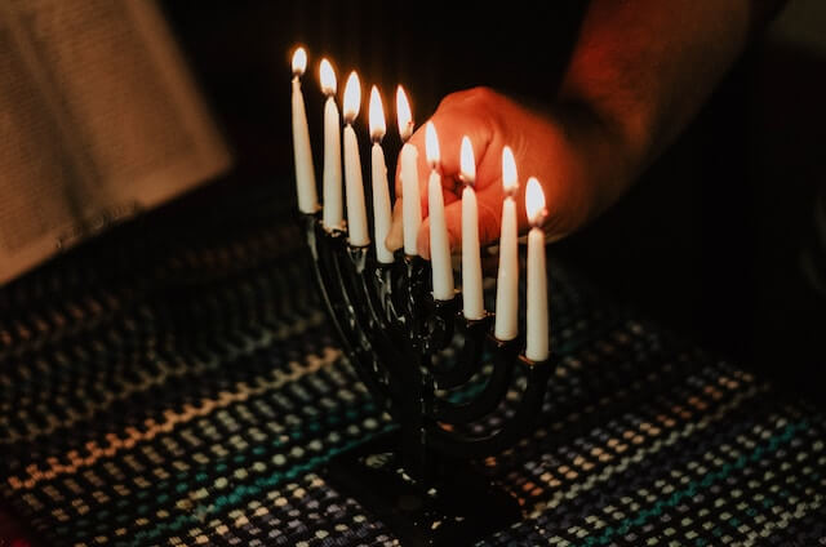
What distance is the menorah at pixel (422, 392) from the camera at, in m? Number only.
0.868
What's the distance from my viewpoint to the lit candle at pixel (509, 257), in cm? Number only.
75.9
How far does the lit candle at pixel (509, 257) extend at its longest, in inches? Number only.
3.8
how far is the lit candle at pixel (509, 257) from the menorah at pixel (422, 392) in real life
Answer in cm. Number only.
13.9
